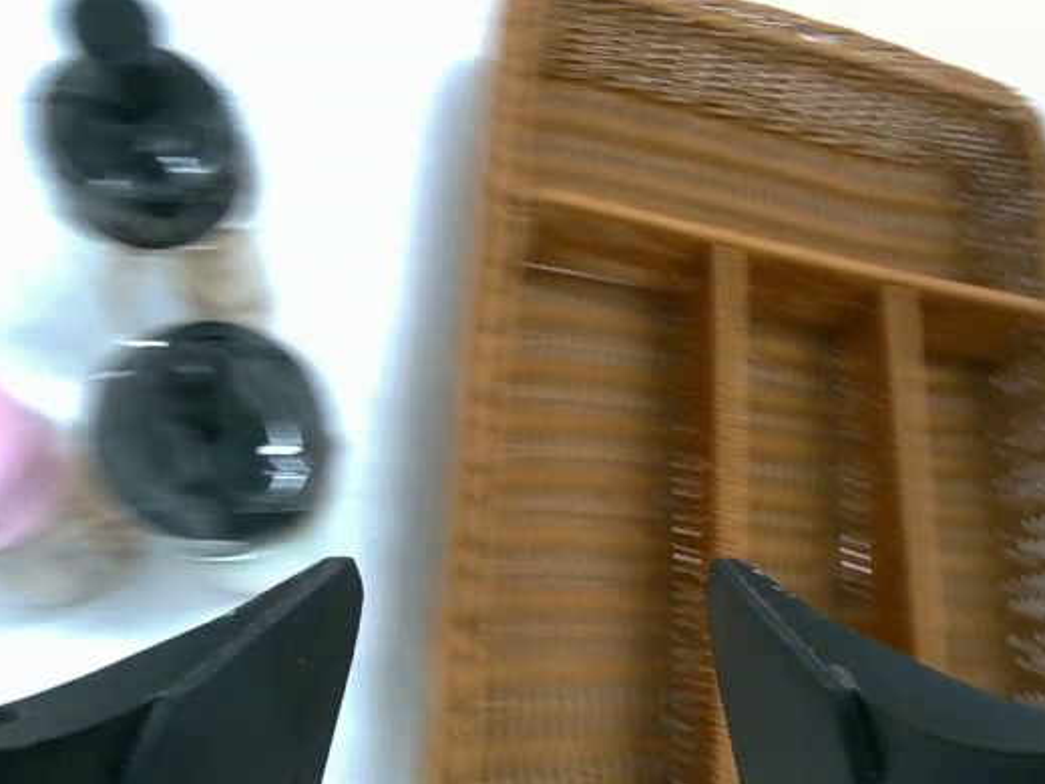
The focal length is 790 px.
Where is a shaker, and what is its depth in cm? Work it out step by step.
Location: (143, 145)
Endpoints: (52, 174), (247, 149)
Apparent span = √((247 − 52)² + (174 − 149)²) = 197 px
Real span ≈ 5.3 cm
Distance = focal length × real span / apparent span = 790 × 5.3 / 197 = 21.3 cm
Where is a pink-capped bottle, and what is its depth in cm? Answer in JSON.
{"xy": [15, 509], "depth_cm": 20.4}
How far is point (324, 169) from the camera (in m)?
0.353
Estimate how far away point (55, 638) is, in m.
0.280
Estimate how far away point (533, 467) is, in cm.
33.5
